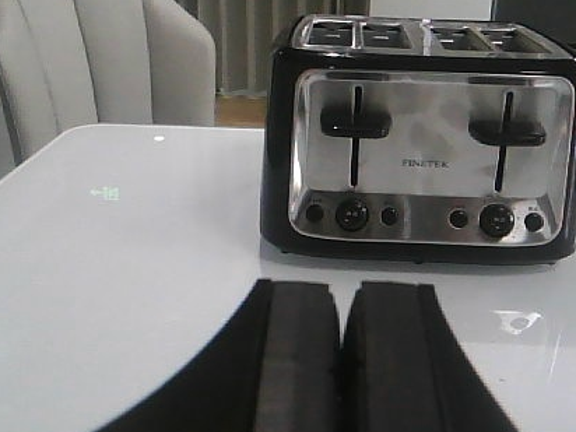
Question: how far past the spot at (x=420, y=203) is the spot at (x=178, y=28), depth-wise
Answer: 45 inches

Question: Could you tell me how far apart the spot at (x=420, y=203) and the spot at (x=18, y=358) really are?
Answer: 12 inches

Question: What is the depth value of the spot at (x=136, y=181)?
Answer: 29 inches

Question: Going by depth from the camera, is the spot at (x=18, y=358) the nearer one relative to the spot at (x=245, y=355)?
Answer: Nope

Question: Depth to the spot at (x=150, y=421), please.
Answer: 3 inches

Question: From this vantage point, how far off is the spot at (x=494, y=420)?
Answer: 3 inches

